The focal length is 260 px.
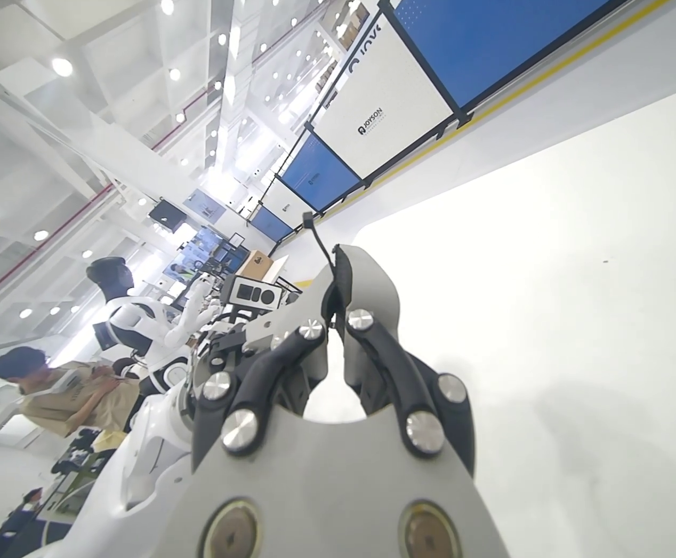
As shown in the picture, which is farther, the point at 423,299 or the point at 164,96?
the point at 164,96

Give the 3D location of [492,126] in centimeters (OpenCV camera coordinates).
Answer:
(111.2, -109.5, 163.2)

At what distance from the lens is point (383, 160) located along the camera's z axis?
8.796 feet

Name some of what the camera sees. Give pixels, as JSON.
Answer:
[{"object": "zip tie", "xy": [317, 236]}]

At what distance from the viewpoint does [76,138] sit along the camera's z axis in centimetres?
394.3

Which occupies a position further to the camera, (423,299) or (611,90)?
(611,90)

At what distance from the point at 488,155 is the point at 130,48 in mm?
6309

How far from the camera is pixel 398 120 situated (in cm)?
225.3

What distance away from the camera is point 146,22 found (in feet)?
13.00

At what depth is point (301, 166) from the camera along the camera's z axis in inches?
129.63

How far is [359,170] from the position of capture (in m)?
2.95

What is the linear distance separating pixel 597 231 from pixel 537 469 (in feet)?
0.75

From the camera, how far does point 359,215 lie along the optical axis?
8.727 ft

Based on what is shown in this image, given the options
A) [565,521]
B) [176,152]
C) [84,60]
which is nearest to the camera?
[565,521]

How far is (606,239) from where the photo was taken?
227 millimetres

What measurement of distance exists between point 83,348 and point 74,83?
5.14m

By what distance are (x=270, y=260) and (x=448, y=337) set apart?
1.61m

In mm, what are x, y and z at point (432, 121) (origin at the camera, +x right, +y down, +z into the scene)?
(893, -1474, 2136)
